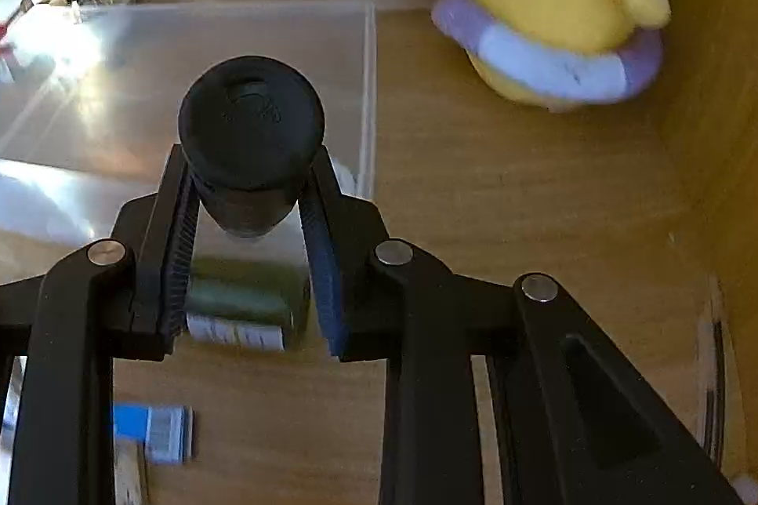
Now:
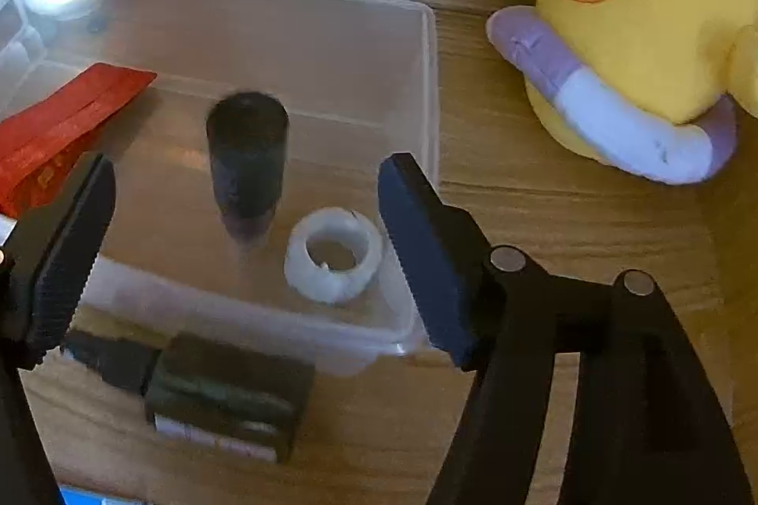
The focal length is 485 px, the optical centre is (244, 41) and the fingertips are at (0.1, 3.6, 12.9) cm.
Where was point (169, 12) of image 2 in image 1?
[175, 40]
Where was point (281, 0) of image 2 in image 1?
[256, 15]
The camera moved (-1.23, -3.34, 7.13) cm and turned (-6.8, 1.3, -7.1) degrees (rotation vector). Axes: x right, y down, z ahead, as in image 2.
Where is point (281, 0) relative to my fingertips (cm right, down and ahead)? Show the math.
In image 1: (256, 15)
Lens distortion: small
With the camera's turn undone = (256, 15) rotated by (6.8, -1.3, 7.1) degrees = (252, -42)
Disparity in y = -42 - 0 = -42 px
Pixels from centre = -42 - 41 = -83 px
Depth = (focal length · move down - pixels from centre · move ahead) / disparity = (485 · (-3.34) - (-83) · 7.13) / (-42) = (-1619.9 - (-591.79)) / (-42) = -1028.11 / (-42) = 24.5 cm
Right of the camera = (x - centre x) · depth / focal length = (281 - 244) · 24.5 / 485 = 1.9 cm
Down from the camera = (y - centre y) · depth / focal length = (0 - 41) · 24.5 / 485 = -2.1 cm
From the fingertips = (right, down, depth) - fingertips = (1.9, -2.1, 24.5) - (0.1, 3.6, 12.9) = (1.8, -5.7, 11.6) cm
Between the fingers? no
